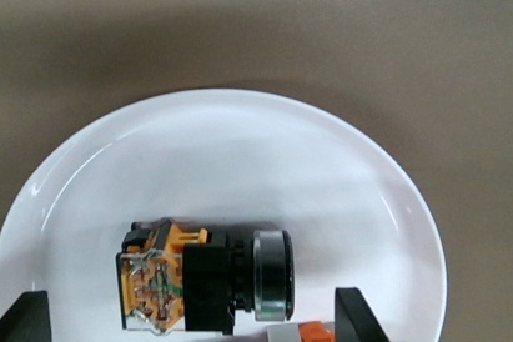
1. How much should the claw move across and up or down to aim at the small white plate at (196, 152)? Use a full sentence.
Aligning the claw with the small white plate at (196, 152) in the end effector's frame takes 0.0 inches right and 1.7 inches up.
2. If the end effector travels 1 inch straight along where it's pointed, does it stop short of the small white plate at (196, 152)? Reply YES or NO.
YES.
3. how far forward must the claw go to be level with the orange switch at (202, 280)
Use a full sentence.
Only counting the approach direction, the orange switch at (202, 280) is forward of the fingertip plane by 0.7 inches.
